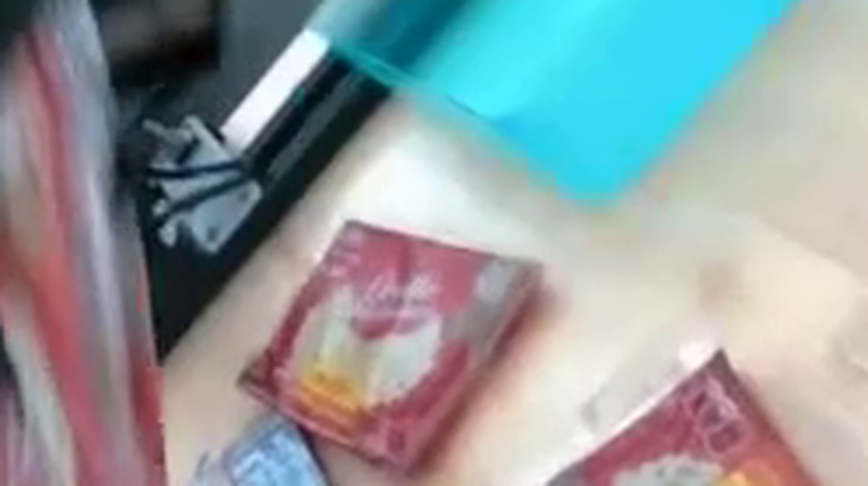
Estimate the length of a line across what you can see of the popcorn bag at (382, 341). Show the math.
Actual size ~ 10.2 cm
Opposite edges: (323, 435), (444, 247)
Size in the image = sqrt((444 - 323)**2 + (435 - 247)**2) = 224 px
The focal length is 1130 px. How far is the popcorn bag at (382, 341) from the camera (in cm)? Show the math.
Distance = focal length * actual size / size in the image = 1130 * 10.2 / 224 = 51.5 cm
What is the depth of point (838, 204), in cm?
38.0
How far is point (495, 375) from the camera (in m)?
0.461
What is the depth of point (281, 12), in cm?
308.8
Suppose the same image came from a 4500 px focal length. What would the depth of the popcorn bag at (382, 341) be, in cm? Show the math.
Distance = focal length * actual size / size in the image = 4500 * 10.2 / 224 = 204.9 cm
